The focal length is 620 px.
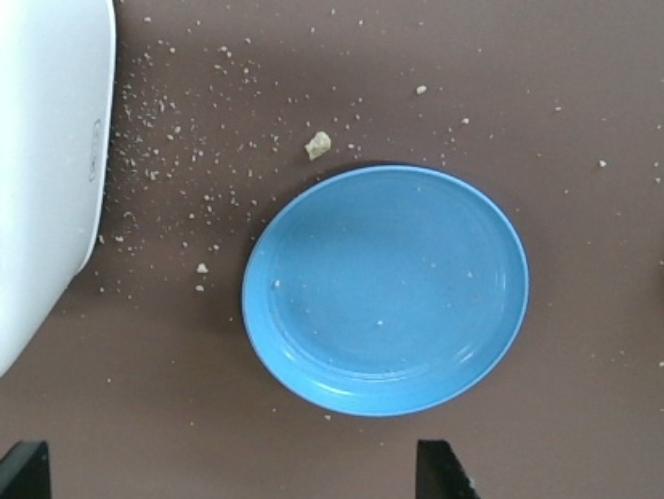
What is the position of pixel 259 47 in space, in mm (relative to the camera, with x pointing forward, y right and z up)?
(379, -46, 126)

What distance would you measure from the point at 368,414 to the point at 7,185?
31.8cm

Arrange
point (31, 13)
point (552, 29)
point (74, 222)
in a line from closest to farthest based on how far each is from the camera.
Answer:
point (31, 13)
point (74, 222)
point (552, 29)

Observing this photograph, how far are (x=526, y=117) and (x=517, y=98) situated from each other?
15 millimetres

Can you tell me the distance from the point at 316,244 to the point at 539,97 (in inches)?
6.88

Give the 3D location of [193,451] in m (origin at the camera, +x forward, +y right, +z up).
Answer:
(0.514, -0.115, -0.167)

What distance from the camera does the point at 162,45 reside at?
1.224ft

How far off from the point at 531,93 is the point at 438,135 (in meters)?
0.064

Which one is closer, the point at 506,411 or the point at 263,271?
the point at 263,271

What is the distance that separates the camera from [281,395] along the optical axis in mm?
495

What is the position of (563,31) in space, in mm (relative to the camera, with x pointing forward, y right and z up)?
(393, 143, 136)

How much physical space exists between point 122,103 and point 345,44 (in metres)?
0.147

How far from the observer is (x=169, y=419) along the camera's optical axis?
0.498 meters

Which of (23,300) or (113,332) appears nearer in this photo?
(23,300)

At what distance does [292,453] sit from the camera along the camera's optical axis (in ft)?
1.714

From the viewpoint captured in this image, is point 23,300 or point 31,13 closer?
point 31,13

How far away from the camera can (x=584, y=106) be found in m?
0.415

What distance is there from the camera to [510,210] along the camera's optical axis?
0.443 metres

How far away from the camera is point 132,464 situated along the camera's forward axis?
515 mm

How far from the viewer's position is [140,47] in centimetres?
37.2

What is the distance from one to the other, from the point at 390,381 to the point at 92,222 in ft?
0.820

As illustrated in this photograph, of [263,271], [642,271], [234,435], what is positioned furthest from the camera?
[234,435]

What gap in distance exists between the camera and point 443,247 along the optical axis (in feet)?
1.451
